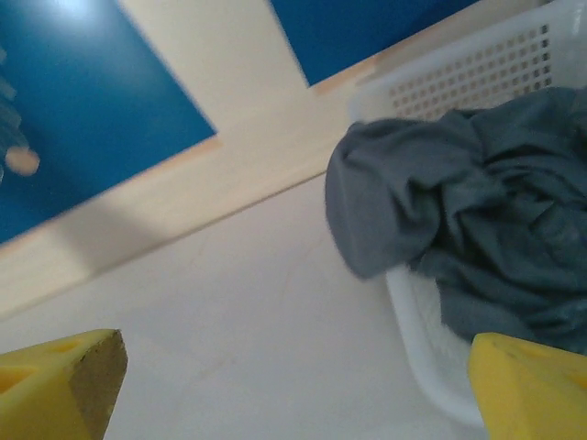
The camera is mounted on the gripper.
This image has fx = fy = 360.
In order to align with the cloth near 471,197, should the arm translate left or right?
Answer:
right
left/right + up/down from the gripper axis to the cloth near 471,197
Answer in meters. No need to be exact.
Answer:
right by 0.12 and down by 0.02
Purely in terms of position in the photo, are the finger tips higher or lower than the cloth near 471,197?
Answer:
lower
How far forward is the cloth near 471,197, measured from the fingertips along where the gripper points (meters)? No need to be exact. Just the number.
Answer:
0.15
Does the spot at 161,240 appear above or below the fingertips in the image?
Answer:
above
